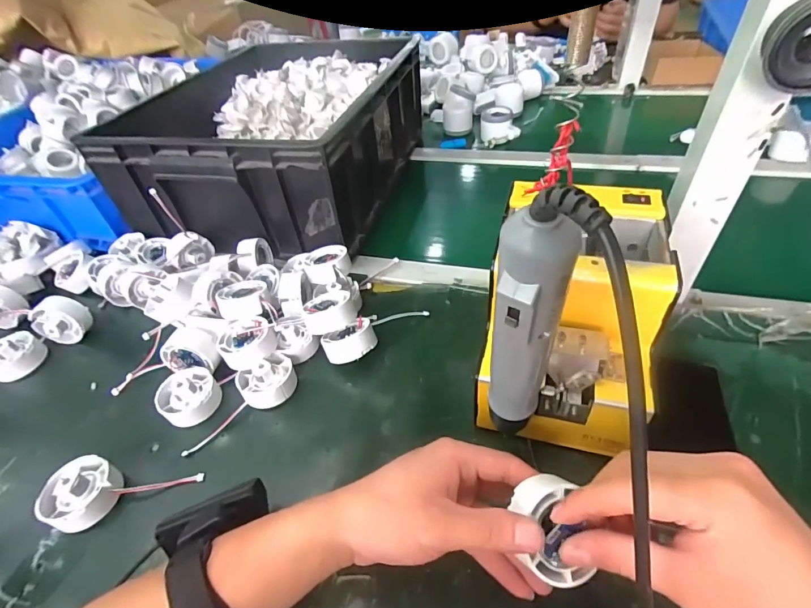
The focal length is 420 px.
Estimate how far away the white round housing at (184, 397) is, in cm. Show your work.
Edge pixels: (211, 374), (166, 420)
Actual size ≈ 6.4 cm
Size in the image = √((211 − 166)² + (420 − 374)²) = 64 px
Distance = focal length × actual size / size in the image = 420 × 6.4 / 64 = 42.0 cm
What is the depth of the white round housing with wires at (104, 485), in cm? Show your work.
Edge pixels: (60, 532), (203, 472)
Actual size ≈ 12.9 cm
Size in the image = √((203 − 60)² + (532 − 472)²) = 155 px
Distance = focal length × actual size / size in the image = 420 × 12.9 / 155 = 35.0 cm
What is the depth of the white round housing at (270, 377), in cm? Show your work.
Edge pixels: (242, 397), (295, 370)
Actual size ≈ 6.0 cm
Size in the image = √((295 − 242)² + (397 − 370)²) = 59 px
Distance = focal length × actual size / size in the image = 420 × 6.0 / 59 = 42.7 cm
